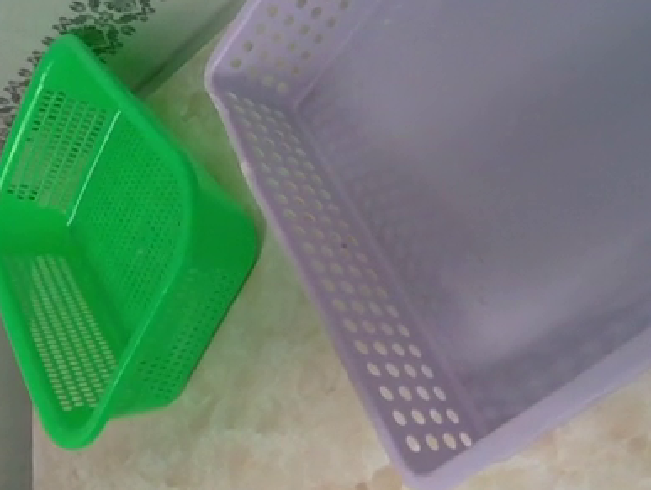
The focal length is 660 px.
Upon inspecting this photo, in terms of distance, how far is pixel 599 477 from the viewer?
329mm

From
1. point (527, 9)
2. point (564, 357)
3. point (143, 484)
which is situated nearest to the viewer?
point (564, 357)

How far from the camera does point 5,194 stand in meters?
0.712

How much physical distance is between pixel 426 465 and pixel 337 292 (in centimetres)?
11.1

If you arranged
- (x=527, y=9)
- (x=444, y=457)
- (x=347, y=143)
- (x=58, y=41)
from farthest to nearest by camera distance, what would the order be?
(x=58, y=41), (x=347, y=143), (x=527, y=9), (x=444, y=457)

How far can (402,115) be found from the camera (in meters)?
0.456

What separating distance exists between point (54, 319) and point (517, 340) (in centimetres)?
46.4

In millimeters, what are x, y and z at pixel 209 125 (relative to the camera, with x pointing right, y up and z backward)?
(-108, 110, -615)

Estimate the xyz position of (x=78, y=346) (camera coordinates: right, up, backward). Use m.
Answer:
(-0.240, -0.098, -0.618)

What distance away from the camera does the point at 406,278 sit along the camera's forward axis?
428 mm

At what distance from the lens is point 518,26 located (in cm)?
40.9

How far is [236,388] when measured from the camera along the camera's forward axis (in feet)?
1.708

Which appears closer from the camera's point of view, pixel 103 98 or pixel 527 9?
pixel 527 9

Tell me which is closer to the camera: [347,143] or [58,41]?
[347,143]

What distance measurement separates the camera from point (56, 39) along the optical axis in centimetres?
65.9

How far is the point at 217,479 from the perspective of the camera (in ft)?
1.687

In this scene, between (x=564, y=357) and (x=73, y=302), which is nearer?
(x=564, y=357)

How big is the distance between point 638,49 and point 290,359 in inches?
11.35

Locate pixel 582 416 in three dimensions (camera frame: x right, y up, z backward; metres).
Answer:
(0.128, -0.087, -0.341)

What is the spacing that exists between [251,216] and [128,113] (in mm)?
127

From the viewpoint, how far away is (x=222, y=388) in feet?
1.745

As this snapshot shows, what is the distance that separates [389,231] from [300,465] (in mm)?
175

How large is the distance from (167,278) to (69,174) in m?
0.362
